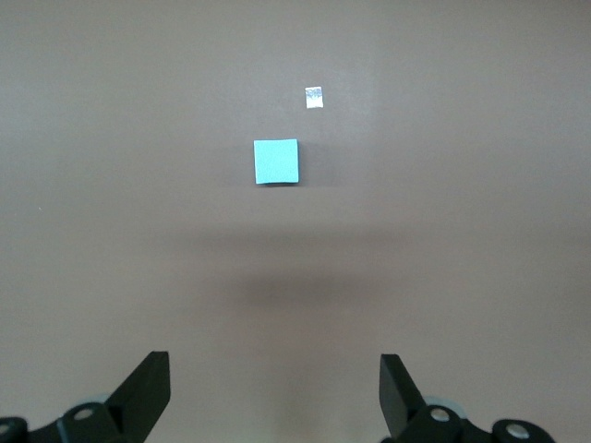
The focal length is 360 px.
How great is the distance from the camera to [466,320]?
604 millimetres

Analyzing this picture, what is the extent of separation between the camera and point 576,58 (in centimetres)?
51.9

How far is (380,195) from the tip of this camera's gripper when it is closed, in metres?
0.441

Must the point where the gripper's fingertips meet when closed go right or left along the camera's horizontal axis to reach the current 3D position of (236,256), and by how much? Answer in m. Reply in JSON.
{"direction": "left", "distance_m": 0.091}

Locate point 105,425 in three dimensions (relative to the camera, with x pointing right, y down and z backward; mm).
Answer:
(-54, 56, -99)

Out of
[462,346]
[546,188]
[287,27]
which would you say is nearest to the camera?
[287,27]

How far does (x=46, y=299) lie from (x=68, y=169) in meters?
0.235

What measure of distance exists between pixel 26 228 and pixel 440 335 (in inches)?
28.44

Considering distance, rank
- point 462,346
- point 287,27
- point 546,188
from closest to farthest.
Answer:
point 287,27 → point 546,188 → point 462,346

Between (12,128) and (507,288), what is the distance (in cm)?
84.1

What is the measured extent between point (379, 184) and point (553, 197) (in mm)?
277

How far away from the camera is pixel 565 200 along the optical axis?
0.560 meters

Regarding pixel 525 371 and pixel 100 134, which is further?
pixel 525 371

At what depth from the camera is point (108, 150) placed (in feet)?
1.852

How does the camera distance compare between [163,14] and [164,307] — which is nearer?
[163,14]

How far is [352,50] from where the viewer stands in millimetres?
526

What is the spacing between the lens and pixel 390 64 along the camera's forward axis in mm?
528

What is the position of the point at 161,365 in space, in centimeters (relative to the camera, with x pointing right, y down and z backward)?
(-5.4, 5.6, -14.1)

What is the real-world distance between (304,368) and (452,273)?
0.302 meters

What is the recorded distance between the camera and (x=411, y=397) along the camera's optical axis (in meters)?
0.115

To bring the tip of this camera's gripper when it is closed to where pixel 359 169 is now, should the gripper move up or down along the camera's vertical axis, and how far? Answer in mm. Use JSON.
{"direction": "up", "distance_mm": 150}

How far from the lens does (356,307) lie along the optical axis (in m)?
0.605

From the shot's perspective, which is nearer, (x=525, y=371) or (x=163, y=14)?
(x=163, y=14)

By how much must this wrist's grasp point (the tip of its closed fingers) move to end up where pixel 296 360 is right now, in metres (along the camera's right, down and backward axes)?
(0.008, 0.175, -0.463)

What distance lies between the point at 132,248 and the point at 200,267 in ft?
0.388

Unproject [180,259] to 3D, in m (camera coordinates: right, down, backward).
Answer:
(-0.197, 0.057, -0.597)

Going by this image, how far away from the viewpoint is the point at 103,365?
2.102 ft
